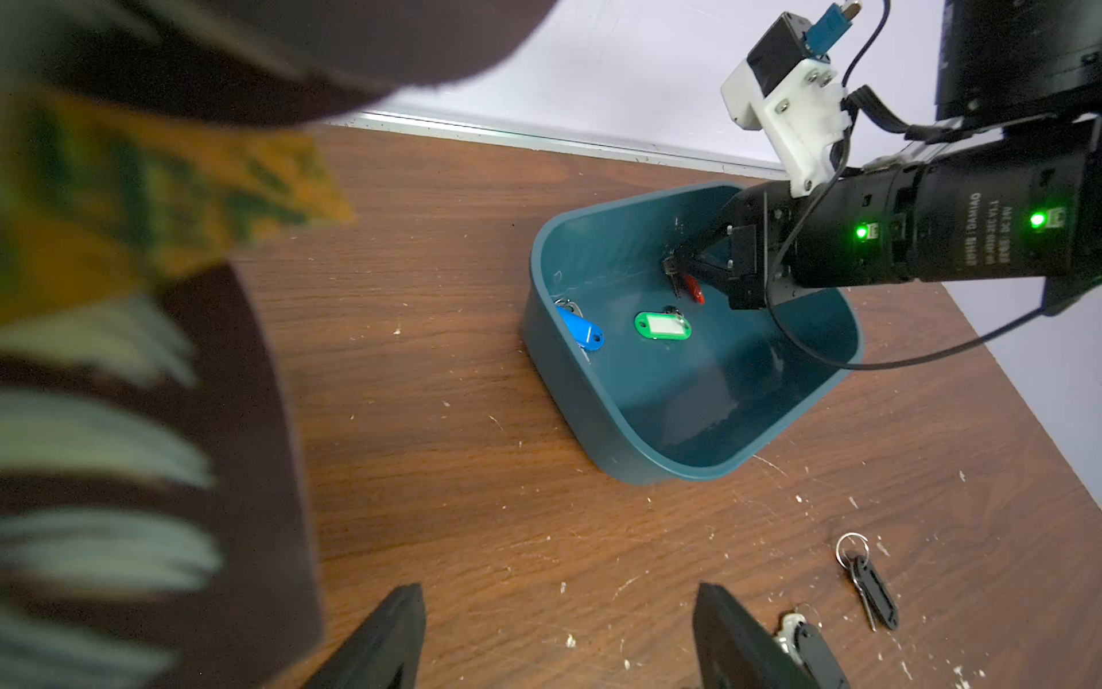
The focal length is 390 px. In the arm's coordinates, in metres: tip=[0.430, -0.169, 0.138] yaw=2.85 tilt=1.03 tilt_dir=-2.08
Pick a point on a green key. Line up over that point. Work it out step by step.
Green key: pixel (663, 326)
Going straight down, the gripper lands at: (471, 600)
Error right in the picture ≈ 0.133 m
Error up in the picture ≈ 0.178 m
Picture right, in the arm's axes = (cos(yaw), sin(yaw)) = (cos(2.85), sin(2.85)) = (-0.958, 0.287)
Picture up, in the arm's axes = (-sin(yaw), cos(yaw)) = (-0.287, -0.958)
Move = error right × picture right + error up × picture up = 0.133 × (-0.958, 0.287) + 0.178 × (-0.287, -0.958) = (-0.178, -0.132) m
Target = tip + move = (0.430, -0.169) + (-0.178, -0.132) = (0.252, -0.301) m
Length of the move = √((-0.178)² + (-0.132)²) = 0.222 m
Already lined up (within 0.02 m)? 0.222 ≥ 0.02, so no
